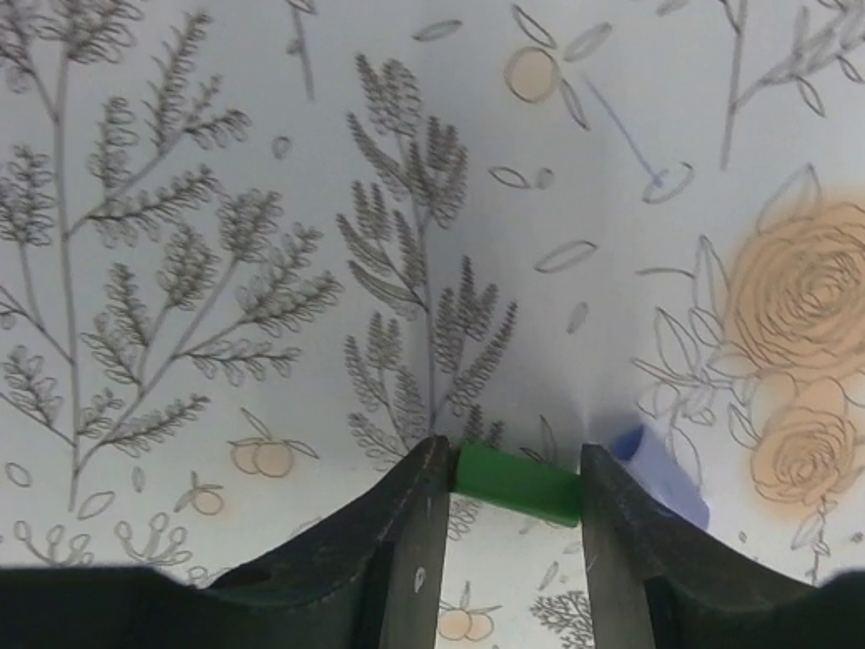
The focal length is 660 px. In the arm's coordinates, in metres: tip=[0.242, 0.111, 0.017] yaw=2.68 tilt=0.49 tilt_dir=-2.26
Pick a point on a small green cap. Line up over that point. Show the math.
Small green cap: at (526, 486)
Spot straight below the gripper: (513, 459)
Error right in the picture: about 0.003 m
Error up in the picture: about -0.004 m
Picture right, in the arm's axes = (cos(yaw), sin(yaw)) = (cos(2.68), sin(2.68)) = (-0.895, 0.445)
Picture up, in the arm's axes = (-sin(yaw), cos(yaw)) = (-0.445, -0.895)
Move = error right * picture right + error up * picture up = 0.003 * (-0.895, 0.445) + (-0.004) * (-0.445, -0.895) = (-0.001, 0.005) m
Goal = tip + move = (0.242, 0.111) + (-0.001, 0.005) = (0.241, 0.116) m
Distance to move = sqrt((-0.001)^2 + 0.005^2) = 0.005 m
Lined up before moving (within 0.02 m)? 0.005 < 0.02, so yes
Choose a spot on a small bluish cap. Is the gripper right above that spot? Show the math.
Small bluish cap: at (637, 448)
Spot straight below the gripper: (513, 459)
Error right in the picture: about 0.029 m
Error up in the picture: about 0.002 m
Picture right, in the arm's axes = (cos(yaw), sin(yaw)) = (cos(2.68), sin(2.68)) = (-0.895, 0.445)
Picture up, in the arm's axes = (-sin(yaw), cos(yaw)) = (-0.445, -0.895)
Move = error right * picture right + error up * picture up = 0.029 * (-0.895, 0.445) + 0.002 * (-0.445, -0.895) = (-0.027, 0.011) m
Goal = tip + move = (0.242, 0.111) + (-0.027, 0.011) = (0.215, 0.122) m
Distance to move = sqrt((-0.027)^2 + 0.011^2) = 0.029 m
Lined up (within 0.02 m)? 0.029 >= 0.02, so no
